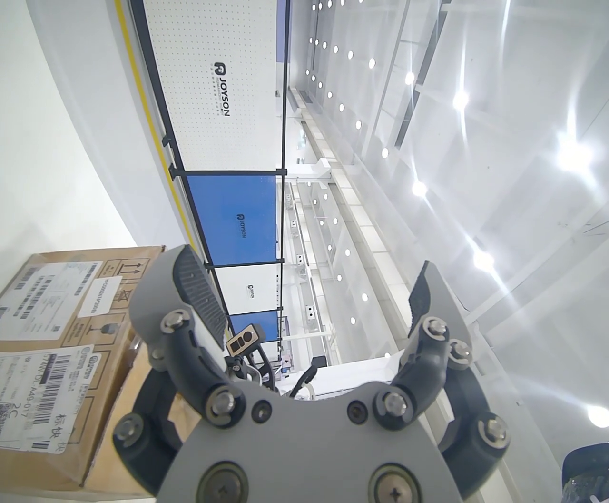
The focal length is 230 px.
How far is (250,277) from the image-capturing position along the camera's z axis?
3580mm

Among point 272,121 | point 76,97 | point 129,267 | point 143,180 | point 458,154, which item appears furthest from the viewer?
point 458,154

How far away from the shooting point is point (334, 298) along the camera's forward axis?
23.724 feet

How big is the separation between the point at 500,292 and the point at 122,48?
19.004 feet

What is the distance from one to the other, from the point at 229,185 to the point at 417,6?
18.972 feet

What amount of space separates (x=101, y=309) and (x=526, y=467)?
6.446 m

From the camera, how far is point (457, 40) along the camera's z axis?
3924 mm

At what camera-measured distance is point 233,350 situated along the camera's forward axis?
0.397m

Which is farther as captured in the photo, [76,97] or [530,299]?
[530,299]

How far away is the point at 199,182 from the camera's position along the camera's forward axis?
2376mm

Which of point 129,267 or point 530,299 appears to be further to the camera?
point 530,299

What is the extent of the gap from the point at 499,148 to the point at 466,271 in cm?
234.4

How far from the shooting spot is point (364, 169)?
6.643 metres

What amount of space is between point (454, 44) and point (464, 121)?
58.87 inches

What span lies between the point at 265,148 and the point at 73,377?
2.411 m

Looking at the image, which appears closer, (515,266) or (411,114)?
(515,266)

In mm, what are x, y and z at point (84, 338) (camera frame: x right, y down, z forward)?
(-204, 79, 191)

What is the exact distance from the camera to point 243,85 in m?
1.872

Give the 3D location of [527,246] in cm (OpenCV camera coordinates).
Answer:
(356.7, -8.6, 357.1)

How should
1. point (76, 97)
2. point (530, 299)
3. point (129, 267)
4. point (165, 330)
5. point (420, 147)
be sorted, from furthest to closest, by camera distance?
1. point (420, 147)
2. point (530, 299)
3. point (76, 97)
4. point (129, 267)
5. point (165, 330)

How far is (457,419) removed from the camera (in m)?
0.068

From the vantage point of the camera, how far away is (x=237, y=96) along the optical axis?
1.917 m

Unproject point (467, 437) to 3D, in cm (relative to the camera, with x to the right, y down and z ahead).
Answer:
(4.5, 5.4, 6.1)
